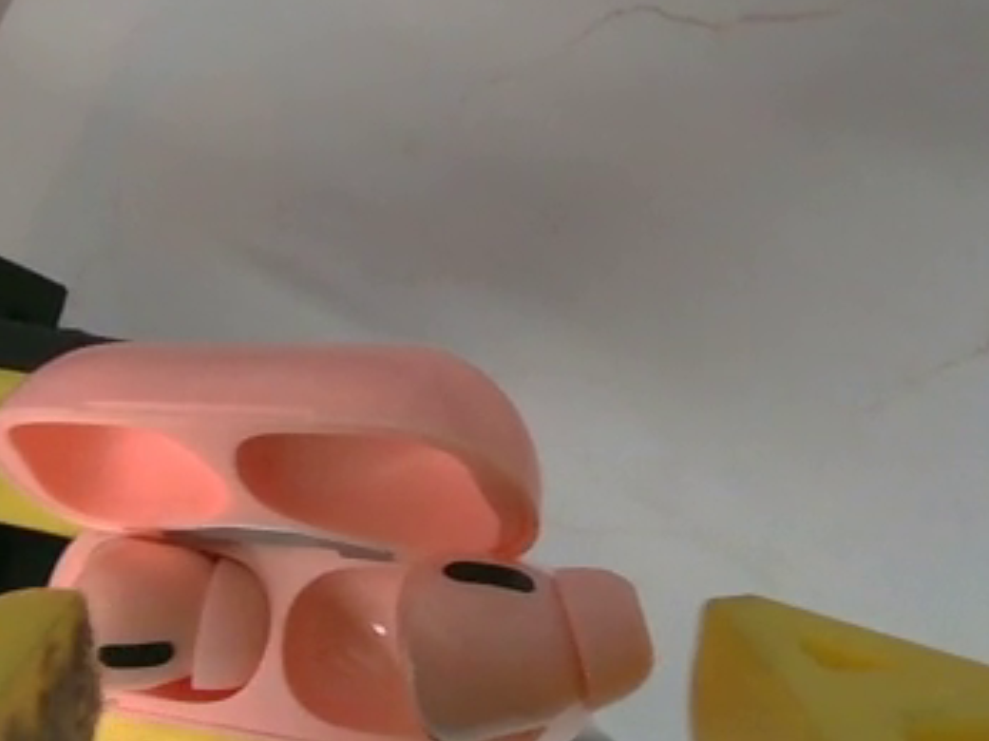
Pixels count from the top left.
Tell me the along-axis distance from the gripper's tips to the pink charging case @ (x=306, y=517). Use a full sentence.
Along where the gripper points, the separation between its tips and the pink charging case @ (x=306, y=517) is 0.016 meters.
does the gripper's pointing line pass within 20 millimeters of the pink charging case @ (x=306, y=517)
Yes
